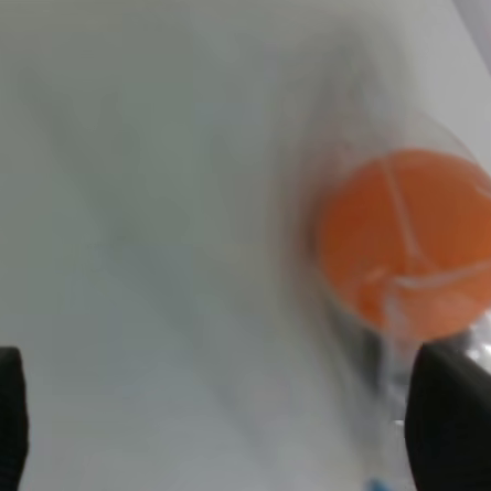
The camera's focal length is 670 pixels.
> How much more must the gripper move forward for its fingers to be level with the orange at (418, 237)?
10.9 centimeters
